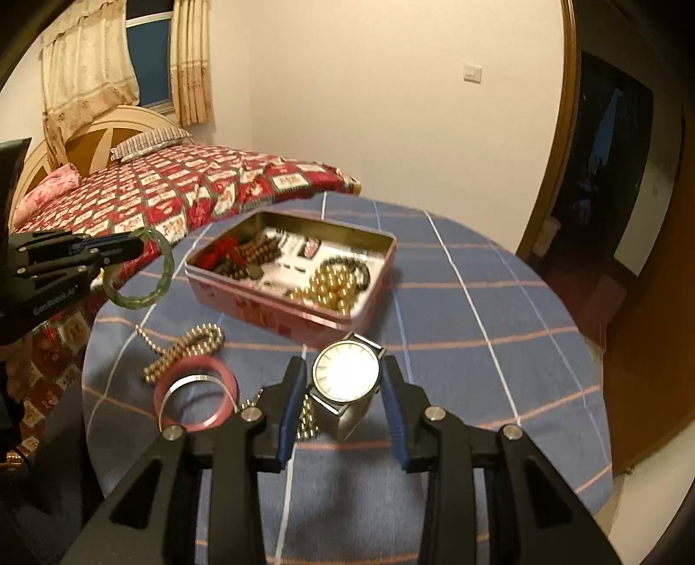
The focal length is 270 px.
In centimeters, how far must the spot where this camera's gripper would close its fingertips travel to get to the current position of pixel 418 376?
11.3

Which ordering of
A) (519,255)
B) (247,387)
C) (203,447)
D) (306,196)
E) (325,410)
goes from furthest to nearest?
(519,255), (306,196), (247,387), (325,410), (203,447)

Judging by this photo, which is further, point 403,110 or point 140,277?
point 403,110

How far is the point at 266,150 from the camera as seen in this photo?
2.150m

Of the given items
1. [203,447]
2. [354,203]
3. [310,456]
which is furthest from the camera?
[354,203]

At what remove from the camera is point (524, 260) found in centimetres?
113.9

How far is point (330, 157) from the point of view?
171.0 cm

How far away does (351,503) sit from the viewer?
134mm

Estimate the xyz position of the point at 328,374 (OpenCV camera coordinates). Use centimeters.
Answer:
(-0.5, 3.5, 11.7)

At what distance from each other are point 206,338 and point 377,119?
61.65 inches

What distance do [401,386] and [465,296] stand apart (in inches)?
9.36

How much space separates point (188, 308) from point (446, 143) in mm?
1377

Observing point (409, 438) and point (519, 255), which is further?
point (519, 255)

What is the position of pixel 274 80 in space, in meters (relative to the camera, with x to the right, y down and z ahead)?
(-0.540, -1.775, 1.607)

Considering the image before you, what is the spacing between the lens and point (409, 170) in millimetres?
1365

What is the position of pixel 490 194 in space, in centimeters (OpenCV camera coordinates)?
(75.6, -51.1, 111.1)

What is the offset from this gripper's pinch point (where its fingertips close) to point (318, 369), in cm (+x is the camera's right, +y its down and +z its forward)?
(-1.1, -0.3, -1.1)

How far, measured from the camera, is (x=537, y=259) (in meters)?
1.598

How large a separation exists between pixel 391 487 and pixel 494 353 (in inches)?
6.48

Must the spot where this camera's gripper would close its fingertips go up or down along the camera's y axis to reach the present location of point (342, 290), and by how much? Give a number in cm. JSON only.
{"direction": "up", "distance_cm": 4.2}

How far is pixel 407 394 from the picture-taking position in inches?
3.53

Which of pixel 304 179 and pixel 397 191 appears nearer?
pixel 304 179

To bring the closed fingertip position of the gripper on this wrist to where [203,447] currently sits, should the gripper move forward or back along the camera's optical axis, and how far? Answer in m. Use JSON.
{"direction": "back", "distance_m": 0.066}

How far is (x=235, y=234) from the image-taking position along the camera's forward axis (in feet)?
1.053

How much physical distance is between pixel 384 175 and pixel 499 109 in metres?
0.821

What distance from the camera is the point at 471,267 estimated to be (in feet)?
1.098

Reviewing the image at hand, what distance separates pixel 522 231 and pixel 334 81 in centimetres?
145.9
